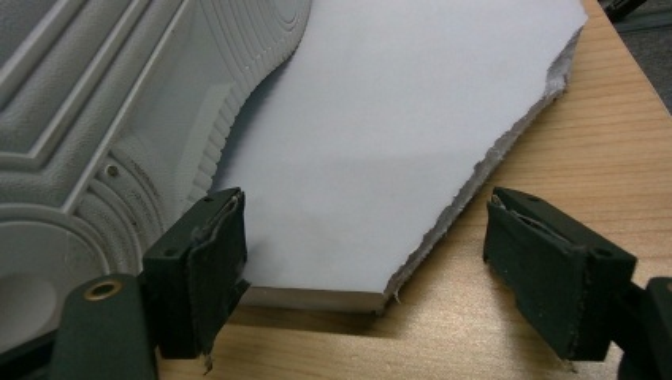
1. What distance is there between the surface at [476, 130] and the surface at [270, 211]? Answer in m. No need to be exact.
0.07 m
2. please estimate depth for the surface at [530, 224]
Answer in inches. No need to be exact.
3 in
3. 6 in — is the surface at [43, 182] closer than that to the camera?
yes
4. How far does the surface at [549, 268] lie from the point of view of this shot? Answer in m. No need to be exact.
0.07 m
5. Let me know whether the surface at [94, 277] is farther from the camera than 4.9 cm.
yes
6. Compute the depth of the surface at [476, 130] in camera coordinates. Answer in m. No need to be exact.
0.11 m
